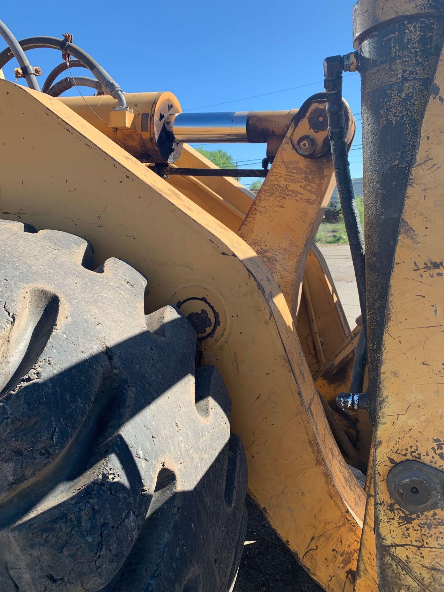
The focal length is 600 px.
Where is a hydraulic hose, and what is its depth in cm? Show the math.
Pixel: (345, 174)
Opposite edges: (328, 58), (366, 333)
Size in pixels = √((366 - 328)² + (333 - 58)²) = 278 px
Physical size ≈ 72.0 cm
Distance = focal length · physical size / size in pixels = 600 · 72.0 / 278 = 155.4 cm
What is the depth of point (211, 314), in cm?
154.2
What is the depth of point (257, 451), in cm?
154.6
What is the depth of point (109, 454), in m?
1.46
